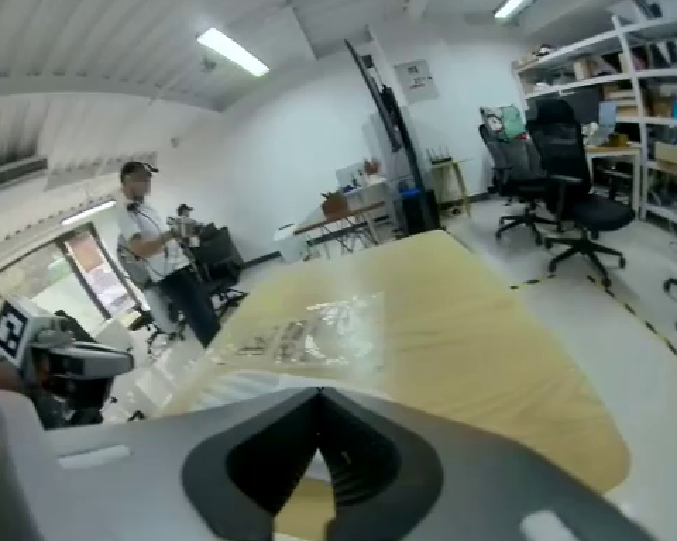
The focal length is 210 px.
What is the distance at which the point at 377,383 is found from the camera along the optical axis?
23.0 cm

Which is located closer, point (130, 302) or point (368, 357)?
point (368, 357)

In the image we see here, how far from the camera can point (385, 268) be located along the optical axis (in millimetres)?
483

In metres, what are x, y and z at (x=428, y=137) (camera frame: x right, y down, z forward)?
(1.285, -1.890, 2.673)

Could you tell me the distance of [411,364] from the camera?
0.785 ft

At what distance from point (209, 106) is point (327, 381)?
4097 millimetres

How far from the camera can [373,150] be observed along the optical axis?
2.910 metres

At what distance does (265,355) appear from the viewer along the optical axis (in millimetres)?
343

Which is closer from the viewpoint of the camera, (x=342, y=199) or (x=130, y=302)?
(x=342, y=199)

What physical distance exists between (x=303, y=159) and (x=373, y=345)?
345.4cm

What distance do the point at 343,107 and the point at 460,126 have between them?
1712 millimetres

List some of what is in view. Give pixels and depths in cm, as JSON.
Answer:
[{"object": "bag", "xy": [303, 328], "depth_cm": 38.0}]

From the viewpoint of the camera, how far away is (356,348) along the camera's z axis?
29.4cm

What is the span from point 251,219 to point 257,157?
1083mm

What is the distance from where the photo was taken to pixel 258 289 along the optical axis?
2.132 ft

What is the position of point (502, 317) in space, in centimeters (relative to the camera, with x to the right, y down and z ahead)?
(21.9, 6.0, 24.3)

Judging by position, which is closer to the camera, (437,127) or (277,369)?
(277,369)

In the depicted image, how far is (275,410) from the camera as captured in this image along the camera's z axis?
8.3 centimetres
